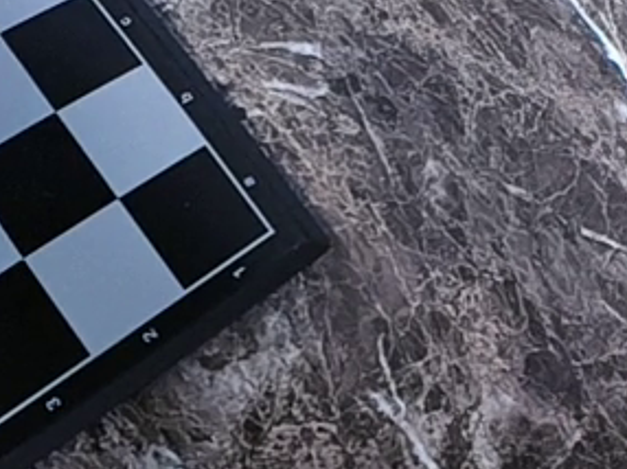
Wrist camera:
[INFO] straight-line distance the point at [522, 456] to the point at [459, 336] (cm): 4.9
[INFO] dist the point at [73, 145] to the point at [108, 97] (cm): 1.9
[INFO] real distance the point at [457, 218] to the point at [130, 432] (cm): 13.6
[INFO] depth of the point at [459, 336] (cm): 25.3
